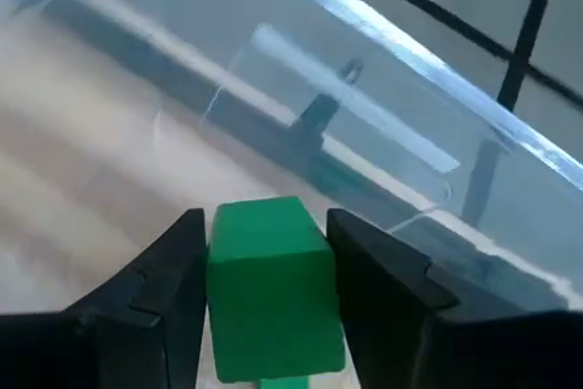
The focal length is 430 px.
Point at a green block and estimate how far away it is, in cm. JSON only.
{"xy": [271, 284], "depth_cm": 8.8}
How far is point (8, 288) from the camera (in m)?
0.242
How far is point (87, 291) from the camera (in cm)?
25.0
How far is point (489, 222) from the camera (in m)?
0.204
